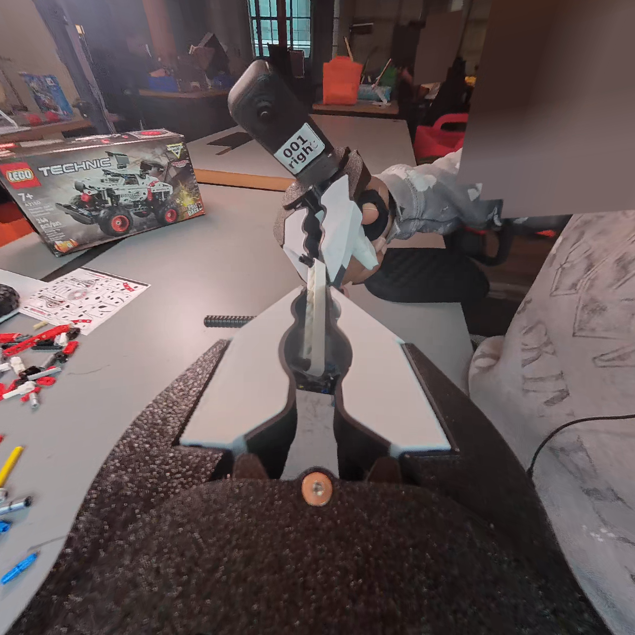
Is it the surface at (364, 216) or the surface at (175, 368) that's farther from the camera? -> Farther: the surface at (175, 368)
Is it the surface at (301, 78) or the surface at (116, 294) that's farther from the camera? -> Farther: the surface at (301, 78)
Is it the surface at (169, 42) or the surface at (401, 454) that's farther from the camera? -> Farther: the surface at (169, 42)
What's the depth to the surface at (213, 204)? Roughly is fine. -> Maybe 62 cm.
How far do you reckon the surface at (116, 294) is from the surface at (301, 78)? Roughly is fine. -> ~462 cm
